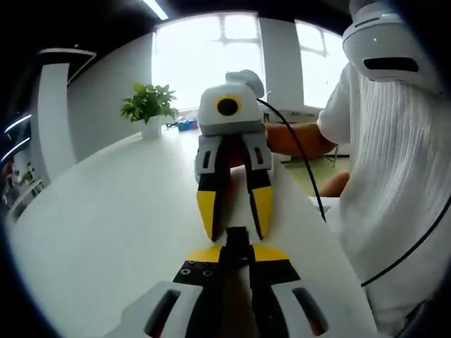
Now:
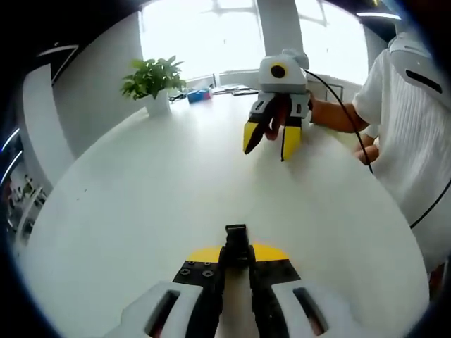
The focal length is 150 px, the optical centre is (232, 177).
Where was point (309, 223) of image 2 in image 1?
[185, 247]
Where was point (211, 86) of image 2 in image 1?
hidden
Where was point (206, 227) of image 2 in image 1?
[118, 228]
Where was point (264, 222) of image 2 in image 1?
[151, 234]
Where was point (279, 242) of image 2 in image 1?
[150, 253]
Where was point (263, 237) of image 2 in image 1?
[143, 245]
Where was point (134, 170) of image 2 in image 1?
[105, 182]
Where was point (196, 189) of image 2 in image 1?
[129, 202]
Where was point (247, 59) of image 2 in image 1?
hidden
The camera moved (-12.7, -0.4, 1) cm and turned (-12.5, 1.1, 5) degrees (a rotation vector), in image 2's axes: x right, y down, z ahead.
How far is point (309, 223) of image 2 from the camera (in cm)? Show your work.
In image 1: (185, 247)
Lens distortion: too large to triangulate
Depth ≈ 13.8 cm
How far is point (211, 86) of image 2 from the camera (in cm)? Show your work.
In image 1: hidden, so can't triangulate
Depth ≈ 118.0 cm
